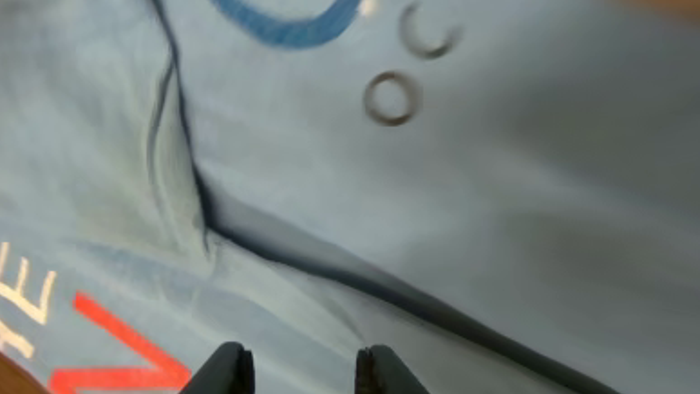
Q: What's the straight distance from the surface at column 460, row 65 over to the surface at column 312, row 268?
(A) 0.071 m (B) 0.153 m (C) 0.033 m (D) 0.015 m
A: A
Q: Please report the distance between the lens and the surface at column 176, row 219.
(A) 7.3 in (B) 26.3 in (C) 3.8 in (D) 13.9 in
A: A
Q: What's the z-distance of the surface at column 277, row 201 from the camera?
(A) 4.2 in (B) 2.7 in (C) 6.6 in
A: C
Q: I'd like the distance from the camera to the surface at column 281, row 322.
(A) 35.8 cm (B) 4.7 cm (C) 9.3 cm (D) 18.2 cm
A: D
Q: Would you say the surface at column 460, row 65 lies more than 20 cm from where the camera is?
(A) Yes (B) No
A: B
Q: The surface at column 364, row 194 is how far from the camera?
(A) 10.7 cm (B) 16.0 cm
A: B
